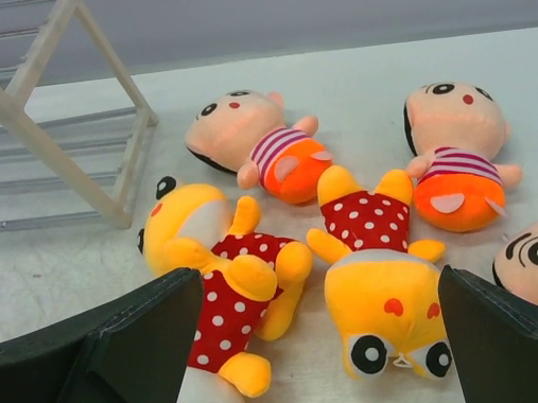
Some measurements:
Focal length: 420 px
Input: Which half of the photo would you search to find the yellow-orange stuffed toy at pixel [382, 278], left or right?
Output: Right.
Input: I want to add a text label beside the yellow-orange stuffed toy on its side away from the gripper. Should it go to the right or left of the yellow-orange stuffed toy?
Output: Right.
